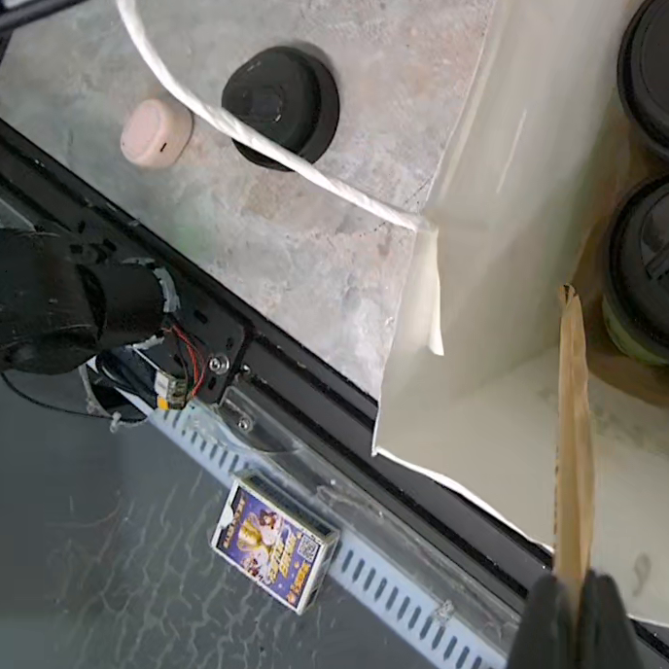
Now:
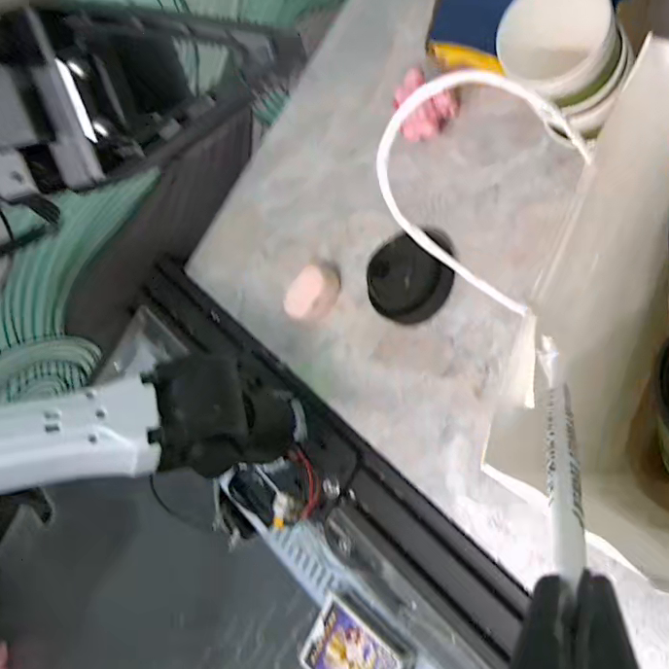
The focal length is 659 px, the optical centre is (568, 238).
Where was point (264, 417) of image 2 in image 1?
[119, 296]
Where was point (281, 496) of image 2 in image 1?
[162, 375]
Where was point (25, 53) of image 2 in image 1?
moved
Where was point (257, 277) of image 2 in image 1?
[83, 112]
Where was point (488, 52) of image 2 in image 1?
out of view
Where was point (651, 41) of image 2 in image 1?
out of view
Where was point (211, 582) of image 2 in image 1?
[98, 467]
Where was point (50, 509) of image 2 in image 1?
out of view
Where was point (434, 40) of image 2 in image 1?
out of view
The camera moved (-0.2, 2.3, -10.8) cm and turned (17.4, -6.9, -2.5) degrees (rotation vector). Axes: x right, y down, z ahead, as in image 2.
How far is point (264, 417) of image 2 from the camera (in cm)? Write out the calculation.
Match in image 1: (119, 296)
Lens distortion: small, but non-square pixels can throw off triangulation
Estimated depth ≈ 61.5 cm
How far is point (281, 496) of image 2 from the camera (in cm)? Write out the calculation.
Match in image 1: (162, 375)
Lens distortion: small, but non-square pixels can throw off triangulation
Estimated depth ≈ 62.5 cm
